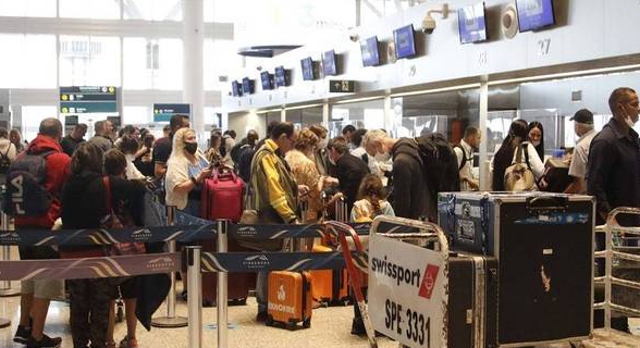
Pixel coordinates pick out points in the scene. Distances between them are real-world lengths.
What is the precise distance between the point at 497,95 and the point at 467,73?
13.9ft

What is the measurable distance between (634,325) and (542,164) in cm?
245

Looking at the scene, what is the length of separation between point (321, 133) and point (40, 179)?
13.6 ft

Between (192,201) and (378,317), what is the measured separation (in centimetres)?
522

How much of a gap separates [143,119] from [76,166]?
2945 cm

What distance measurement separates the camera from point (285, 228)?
6.95 m

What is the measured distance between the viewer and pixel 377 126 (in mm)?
17659

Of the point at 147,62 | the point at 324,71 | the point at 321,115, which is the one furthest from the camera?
the point at 147,62

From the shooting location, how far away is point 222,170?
26.5 ft

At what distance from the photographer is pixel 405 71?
47.0 ft

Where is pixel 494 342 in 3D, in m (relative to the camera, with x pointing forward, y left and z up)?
(3.69, -0.73, -0.70)

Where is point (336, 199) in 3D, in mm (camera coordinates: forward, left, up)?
(8734, -165, -250)

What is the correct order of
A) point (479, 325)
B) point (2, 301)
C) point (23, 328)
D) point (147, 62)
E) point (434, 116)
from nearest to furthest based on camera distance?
point (479, 325) → point (23, 328) → point (2, 301) → point (434, 116) → point (147, 62)

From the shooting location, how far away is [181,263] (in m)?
5.20

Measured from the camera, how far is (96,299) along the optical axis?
6.07 m

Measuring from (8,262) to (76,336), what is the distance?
1.32 m

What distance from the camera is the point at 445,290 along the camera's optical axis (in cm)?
343

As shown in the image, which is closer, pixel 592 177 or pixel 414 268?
pixel 414 268

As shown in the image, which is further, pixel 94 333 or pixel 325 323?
pixel 325 323

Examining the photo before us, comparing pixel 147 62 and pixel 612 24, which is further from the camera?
pixel 147 62

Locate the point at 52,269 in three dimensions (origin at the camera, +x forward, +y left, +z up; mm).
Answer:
(5013, 1481, -528)

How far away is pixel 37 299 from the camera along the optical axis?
255 inches

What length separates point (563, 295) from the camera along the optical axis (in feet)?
12.6
